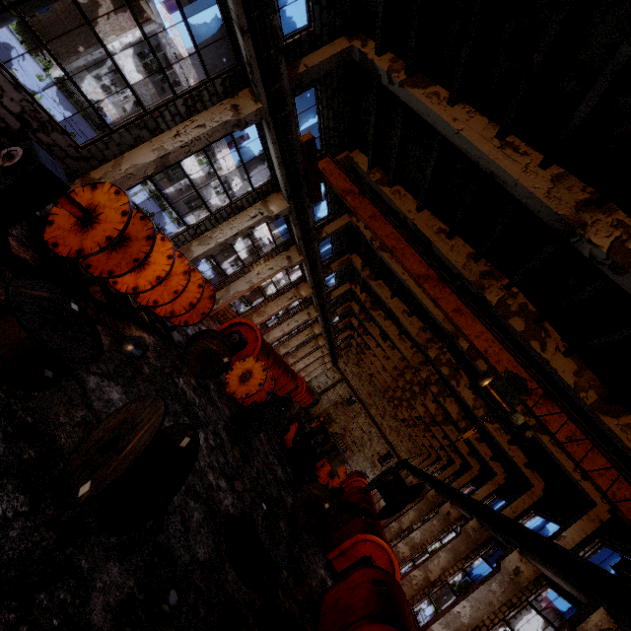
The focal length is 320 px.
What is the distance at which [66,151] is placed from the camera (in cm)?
855

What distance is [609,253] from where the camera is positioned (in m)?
6.78

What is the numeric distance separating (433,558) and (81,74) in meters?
37.5

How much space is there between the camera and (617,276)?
22.5 feet

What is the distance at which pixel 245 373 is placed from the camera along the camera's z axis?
13445mm

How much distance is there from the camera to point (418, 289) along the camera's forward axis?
53.9 ft

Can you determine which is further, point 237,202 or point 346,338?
point 346,338

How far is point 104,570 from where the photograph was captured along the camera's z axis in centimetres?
386

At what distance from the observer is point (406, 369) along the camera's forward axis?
2841 cm

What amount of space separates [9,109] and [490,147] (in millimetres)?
11603

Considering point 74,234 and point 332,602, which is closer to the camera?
point 74,234

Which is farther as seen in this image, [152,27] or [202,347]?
[152,27]

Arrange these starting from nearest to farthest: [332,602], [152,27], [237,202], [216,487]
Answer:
1. [216,487]
2. [332,602]
3. [237,202]
4. [152,27]

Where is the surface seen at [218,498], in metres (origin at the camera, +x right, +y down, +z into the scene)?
(-2.26, 4.25, 7.34)

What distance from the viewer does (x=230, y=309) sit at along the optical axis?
19.8 metres

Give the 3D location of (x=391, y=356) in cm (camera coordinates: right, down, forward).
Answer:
(701, 375, 2894)

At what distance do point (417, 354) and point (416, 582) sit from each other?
539 inches

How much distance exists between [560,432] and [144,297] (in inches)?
486

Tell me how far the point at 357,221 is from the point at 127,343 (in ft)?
47.0

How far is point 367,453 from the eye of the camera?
141 feet

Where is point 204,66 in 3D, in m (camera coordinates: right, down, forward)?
(-3.08, -6.92, 8.77)

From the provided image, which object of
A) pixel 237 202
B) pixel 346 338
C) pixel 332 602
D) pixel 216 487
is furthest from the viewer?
pixel 346 338

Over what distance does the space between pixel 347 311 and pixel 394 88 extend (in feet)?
81.1
